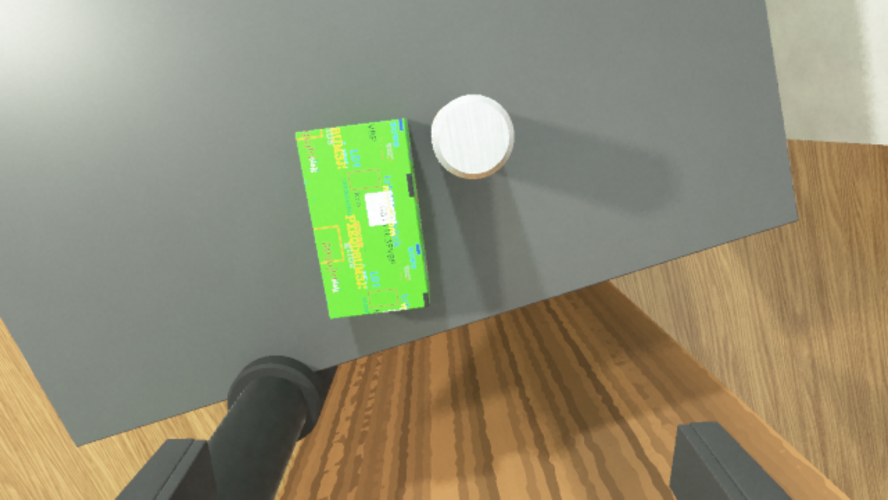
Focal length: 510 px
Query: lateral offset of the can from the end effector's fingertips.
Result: 2.3 cm right
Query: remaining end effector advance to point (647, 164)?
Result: 39.3 cm
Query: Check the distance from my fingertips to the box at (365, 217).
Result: 33.5 cm
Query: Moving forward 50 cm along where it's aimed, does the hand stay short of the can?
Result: no
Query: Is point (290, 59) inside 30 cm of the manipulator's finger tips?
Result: no
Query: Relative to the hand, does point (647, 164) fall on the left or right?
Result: right
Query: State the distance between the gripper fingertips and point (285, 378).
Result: 43.7 cm
